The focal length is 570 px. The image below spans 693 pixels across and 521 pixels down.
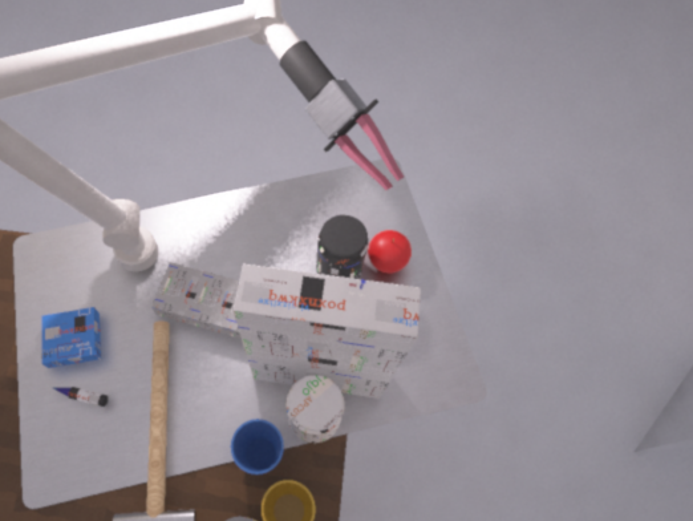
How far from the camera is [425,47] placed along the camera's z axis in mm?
2342

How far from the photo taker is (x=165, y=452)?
783 millimetres

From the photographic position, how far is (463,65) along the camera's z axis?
2.311 m

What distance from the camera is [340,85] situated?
81.2cm

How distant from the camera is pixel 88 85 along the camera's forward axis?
2.153 meters

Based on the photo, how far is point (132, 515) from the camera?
2.424 ft

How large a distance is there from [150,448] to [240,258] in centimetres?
33.2

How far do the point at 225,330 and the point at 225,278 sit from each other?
0.271 ft

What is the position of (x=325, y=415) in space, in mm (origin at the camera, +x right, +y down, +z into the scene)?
(-28, 201, 736)

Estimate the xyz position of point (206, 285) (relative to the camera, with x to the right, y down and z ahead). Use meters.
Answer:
(-0.221, 0.039, 0.876)

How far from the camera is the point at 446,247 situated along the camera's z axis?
195.9 cm

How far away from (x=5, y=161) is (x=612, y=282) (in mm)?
1822

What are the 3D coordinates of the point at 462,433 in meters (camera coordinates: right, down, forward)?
(0.332, 0.504, 1.699)

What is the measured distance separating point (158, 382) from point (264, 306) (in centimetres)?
32.5

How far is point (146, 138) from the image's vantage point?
2.064 metres

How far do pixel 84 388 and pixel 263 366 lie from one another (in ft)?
0.965

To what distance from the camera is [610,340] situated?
1861 millimetres
